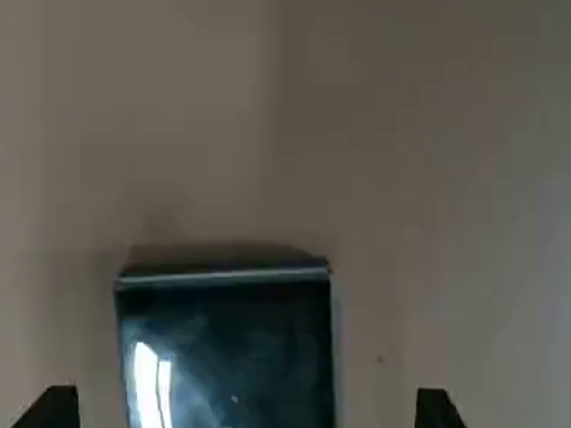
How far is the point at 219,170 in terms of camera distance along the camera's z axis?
0.647ft

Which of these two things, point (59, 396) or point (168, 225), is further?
point (168, 225)

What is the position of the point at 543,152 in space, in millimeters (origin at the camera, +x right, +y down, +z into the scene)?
(89, -21, 198)

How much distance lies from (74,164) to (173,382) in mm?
82

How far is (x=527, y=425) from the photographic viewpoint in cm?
21.2

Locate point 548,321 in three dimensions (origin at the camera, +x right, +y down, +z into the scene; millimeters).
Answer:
(95, 39, 207)

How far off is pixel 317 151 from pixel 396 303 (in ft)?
0.201

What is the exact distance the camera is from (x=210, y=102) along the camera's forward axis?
194mm

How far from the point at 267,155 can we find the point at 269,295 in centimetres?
4.8

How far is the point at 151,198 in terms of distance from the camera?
198 millimetres

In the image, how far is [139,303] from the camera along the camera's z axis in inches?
7.41

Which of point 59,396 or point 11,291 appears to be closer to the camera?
point 59,396

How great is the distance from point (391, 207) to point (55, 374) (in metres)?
0.135

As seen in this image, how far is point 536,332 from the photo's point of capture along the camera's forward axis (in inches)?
8.17

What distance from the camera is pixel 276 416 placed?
19.6 centimetres

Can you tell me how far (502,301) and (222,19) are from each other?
13.9 cm

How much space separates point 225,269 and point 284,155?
0.143 ft

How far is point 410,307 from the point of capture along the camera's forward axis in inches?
8.10

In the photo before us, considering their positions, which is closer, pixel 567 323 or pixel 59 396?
pixel 59 396

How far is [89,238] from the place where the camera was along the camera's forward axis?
0.656 ft

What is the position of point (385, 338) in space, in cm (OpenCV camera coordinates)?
(3.6, 4.5, 20.7)
